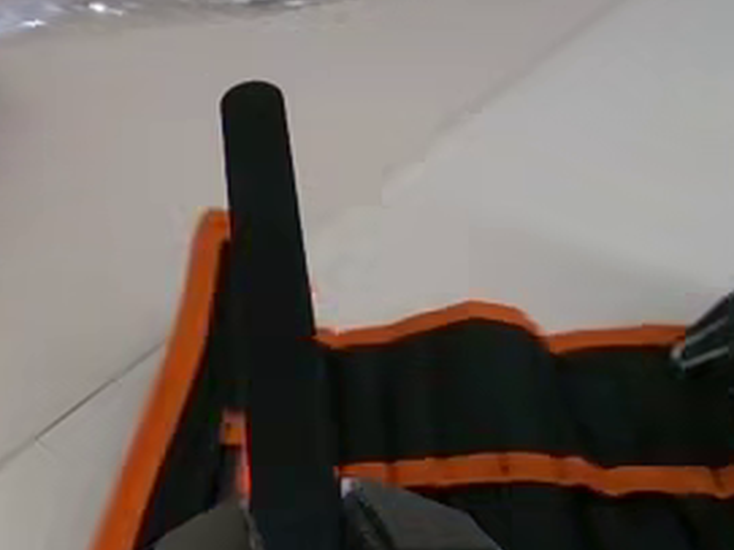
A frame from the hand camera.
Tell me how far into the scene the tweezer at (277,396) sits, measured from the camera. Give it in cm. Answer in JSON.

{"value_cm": 10.2}

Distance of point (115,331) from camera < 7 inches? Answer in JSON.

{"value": false}

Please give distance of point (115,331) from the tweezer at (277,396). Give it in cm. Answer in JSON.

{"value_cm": 28.2}

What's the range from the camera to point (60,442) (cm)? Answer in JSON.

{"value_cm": 32.5}

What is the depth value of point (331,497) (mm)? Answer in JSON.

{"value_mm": 96}

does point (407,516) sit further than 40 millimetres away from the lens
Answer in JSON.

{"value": true}

